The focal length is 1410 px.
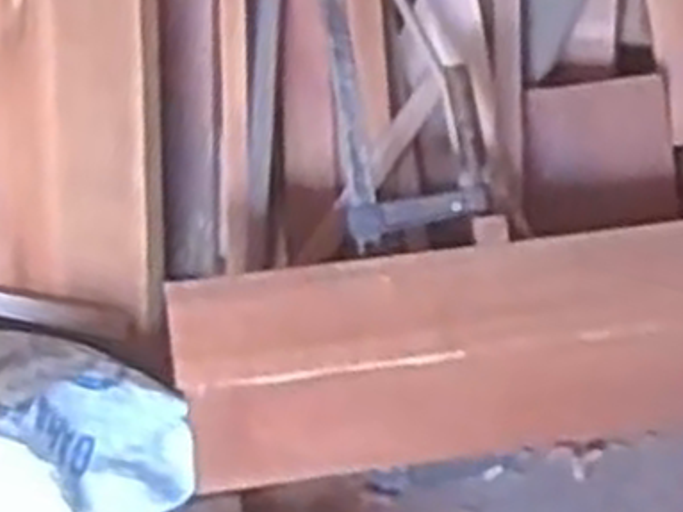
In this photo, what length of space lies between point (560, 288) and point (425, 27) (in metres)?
0.356

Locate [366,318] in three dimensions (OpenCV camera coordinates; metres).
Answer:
(0.027, 0.068, 1.531)

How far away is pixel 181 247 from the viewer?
1.776 m

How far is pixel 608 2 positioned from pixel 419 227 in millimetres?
357

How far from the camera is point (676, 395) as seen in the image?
1.546 metres

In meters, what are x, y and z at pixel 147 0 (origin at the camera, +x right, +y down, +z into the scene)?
(-0.211, -0.278, 1.551)

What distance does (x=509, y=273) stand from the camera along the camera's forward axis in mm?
1531

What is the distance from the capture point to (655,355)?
154.3 centimetres

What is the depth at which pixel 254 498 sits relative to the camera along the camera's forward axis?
61.41 inches

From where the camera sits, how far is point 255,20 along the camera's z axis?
164.8 centimetres

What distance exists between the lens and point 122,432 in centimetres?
158.8

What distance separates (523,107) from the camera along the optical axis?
5.281 ft

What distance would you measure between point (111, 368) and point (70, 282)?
177mm

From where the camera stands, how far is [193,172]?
1731 millimetres

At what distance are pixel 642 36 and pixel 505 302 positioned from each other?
38.7 centimetres

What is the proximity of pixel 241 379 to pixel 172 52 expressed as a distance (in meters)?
0.405

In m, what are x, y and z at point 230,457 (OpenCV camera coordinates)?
(-0.119, 0.218, 1.542)

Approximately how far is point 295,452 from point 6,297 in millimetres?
433

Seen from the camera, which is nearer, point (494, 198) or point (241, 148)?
point (494, 198)

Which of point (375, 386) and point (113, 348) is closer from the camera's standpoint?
point (375, 386)

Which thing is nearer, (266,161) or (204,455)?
(204,455)
